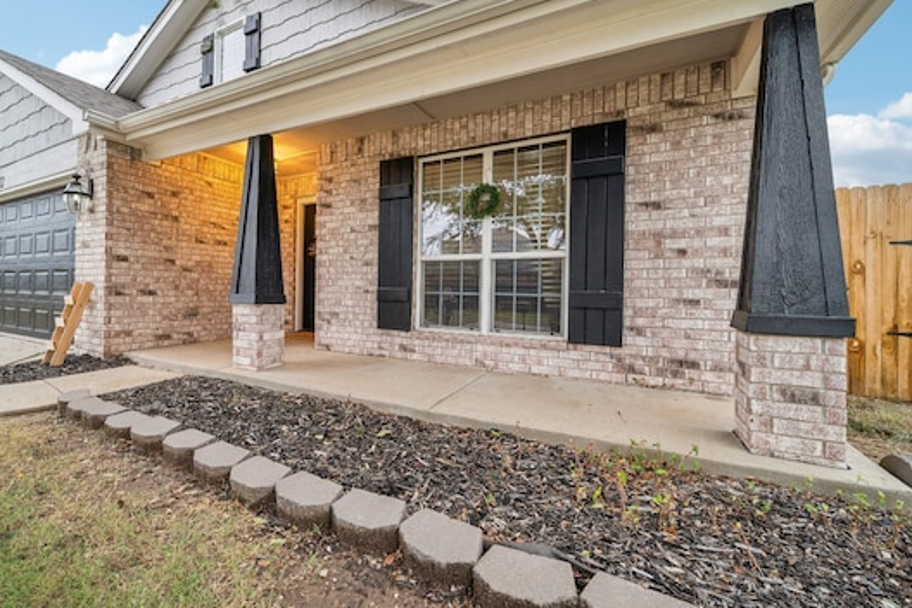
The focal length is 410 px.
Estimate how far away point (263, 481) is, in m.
1.98
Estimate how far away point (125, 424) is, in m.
2.75
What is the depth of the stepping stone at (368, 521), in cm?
164.6
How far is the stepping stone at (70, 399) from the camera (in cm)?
323.2
